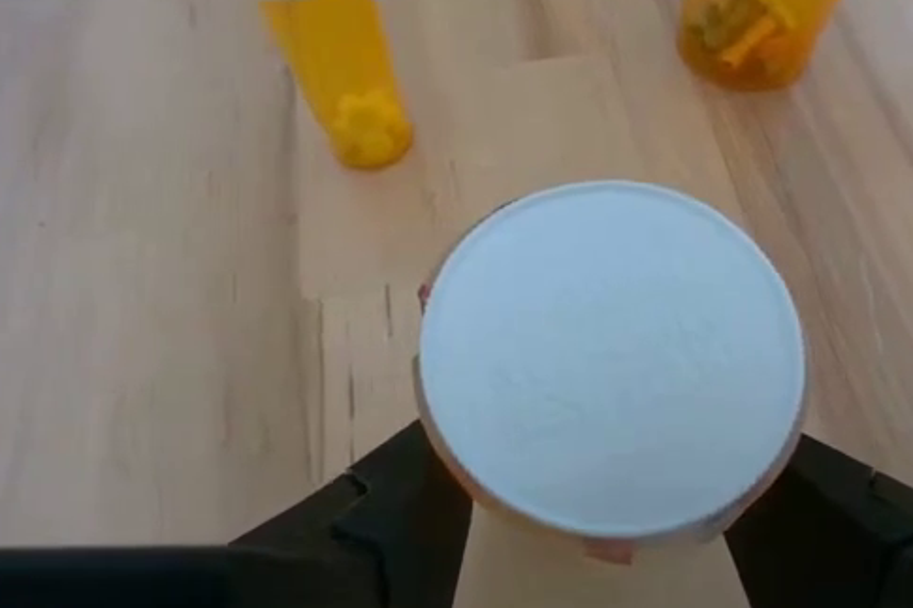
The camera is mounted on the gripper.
Q1. If this photo were flipped horizontally, left to right, would the white cap located at (612, 339) be on the left or right side of the bottle located at (755, 12)?
A1. right

Q2. Is it wrong to say that the bottle located at (755, 12) sits left of the white cap located at (612, 339) from the camera's point of view?
A2. yes

